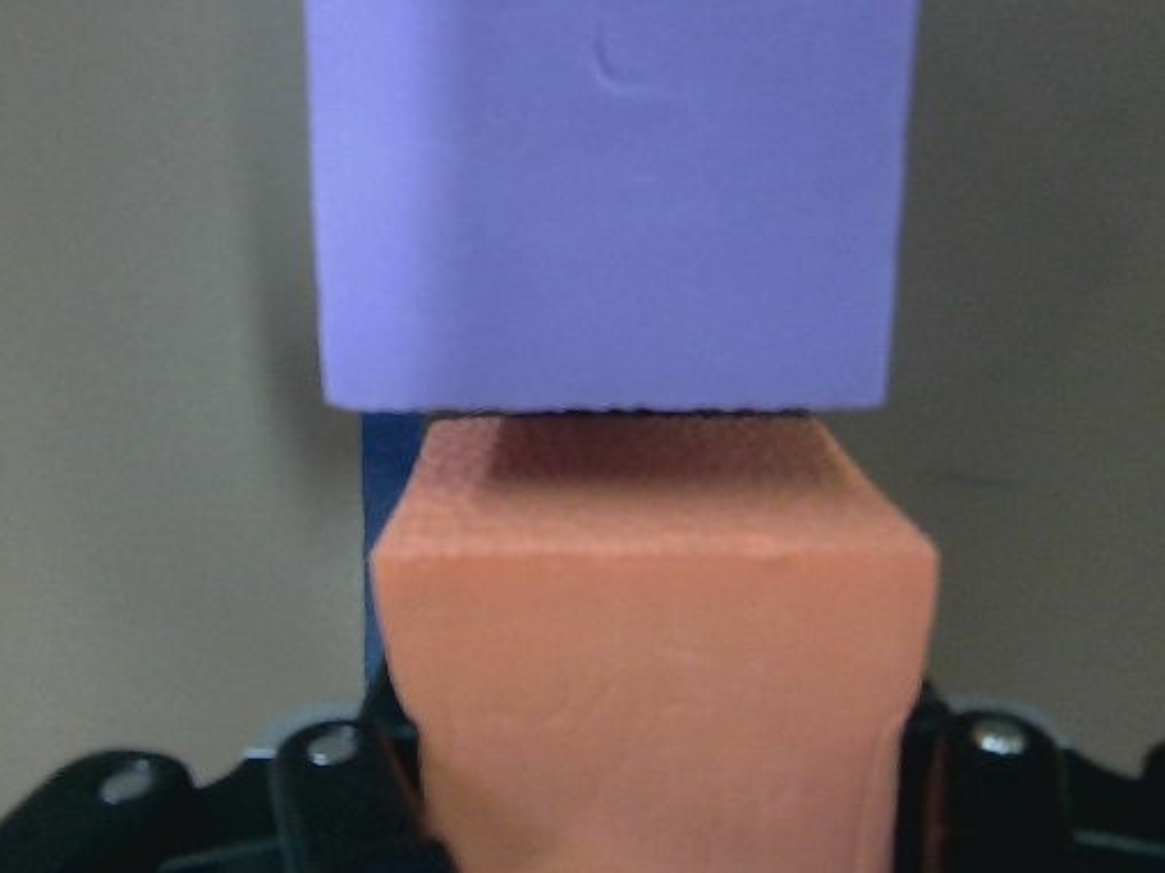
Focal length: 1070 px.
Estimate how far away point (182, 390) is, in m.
0.179
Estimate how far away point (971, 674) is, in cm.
18.6
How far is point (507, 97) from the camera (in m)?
0.104
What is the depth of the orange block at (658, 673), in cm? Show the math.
Real span: about 5.5 cm
Opposite edges: (393, 673), (920, 673)
Span in the image = 920 - 393 = 527 px
Distance from the camera = focal length * real span / span in the image = 1070 * 5.5 / 527 = 11.2 cm
